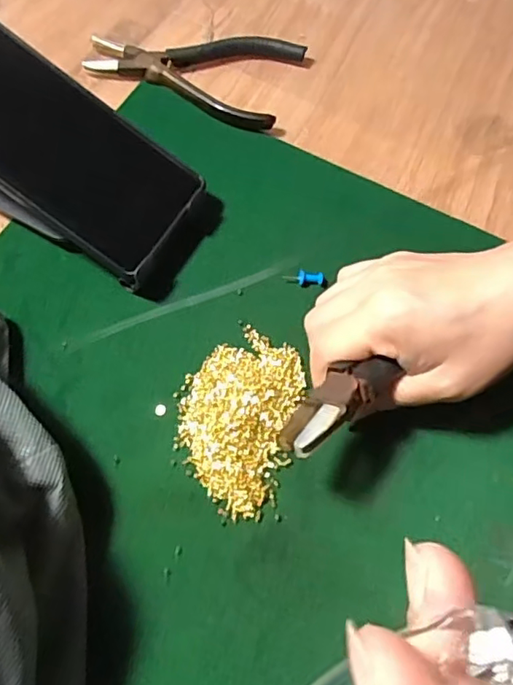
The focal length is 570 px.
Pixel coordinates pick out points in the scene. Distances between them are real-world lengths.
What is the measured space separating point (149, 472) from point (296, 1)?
0.362 metres

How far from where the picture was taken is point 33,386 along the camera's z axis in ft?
0.941

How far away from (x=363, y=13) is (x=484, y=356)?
309 millimetres

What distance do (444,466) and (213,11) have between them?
34.7 cm

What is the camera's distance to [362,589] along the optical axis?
0.862ft

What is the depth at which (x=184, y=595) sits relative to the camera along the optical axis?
0.849 ft

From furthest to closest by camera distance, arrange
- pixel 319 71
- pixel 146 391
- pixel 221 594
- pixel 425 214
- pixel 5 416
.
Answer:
pixel 319 71 → pixel 425 214 → pixel 146 391 → pixel 221 594 → pixel 5 416

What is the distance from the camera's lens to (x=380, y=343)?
0.824ft

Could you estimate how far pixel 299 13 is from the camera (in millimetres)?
411

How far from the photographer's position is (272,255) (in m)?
0.330

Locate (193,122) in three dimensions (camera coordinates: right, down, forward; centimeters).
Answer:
(-4.1, -14.4, 35.7)

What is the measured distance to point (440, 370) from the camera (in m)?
0.256

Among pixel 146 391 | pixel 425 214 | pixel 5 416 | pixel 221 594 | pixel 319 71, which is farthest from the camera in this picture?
pixel 319 71

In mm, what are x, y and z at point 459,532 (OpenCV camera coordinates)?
(90, 83, 277)

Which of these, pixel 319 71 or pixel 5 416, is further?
pixel 319 71

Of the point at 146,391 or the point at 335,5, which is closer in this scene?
the point at 146,391

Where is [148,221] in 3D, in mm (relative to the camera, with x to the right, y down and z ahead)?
(-59, -66, 300)

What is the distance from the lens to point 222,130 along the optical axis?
1.168 ft

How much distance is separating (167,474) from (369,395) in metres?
0.101

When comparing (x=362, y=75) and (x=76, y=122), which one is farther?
(x=362, y=75)

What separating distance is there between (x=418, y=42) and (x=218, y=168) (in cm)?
20.1

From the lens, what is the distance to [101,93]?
0.369 m

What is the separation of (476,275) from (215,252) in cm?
14.2
